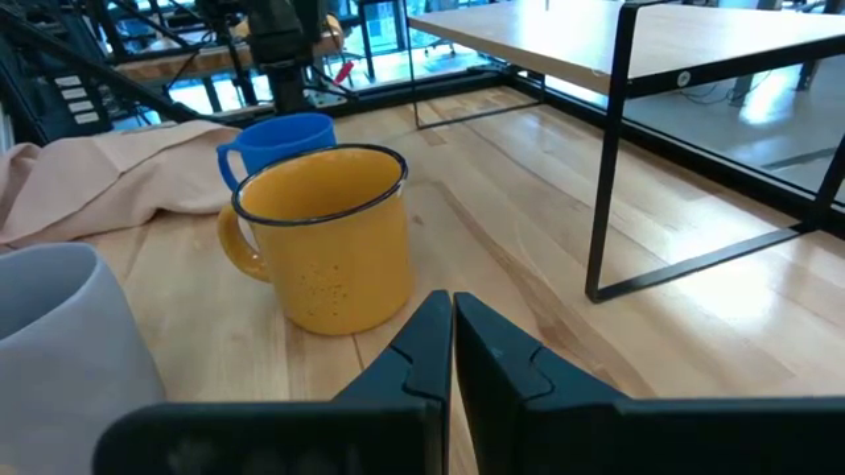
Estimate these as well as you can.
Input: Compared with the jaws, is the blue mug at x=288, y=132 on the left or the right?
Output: left
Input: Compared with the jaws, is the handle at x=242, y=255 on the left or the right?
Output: left
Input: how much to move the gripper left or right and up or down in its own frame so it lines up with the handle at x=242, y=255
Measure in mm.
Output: 136 left, 60 down
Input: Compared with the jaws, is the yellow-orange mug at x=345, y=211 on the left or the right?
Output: left
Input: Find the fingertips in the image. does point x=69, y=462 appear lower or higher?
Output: lower
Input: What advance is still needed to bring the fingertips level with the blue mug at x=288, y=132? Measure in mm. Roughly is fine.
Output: 307
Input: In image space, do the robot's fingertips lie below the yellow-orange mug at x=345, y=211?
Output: yes
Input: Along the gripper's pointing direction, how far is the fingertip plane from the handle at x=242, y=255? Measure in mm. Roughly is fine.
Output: 180
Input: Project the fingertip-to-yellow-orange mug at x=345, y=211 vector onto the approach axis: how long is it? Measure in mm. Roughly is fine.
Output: 134
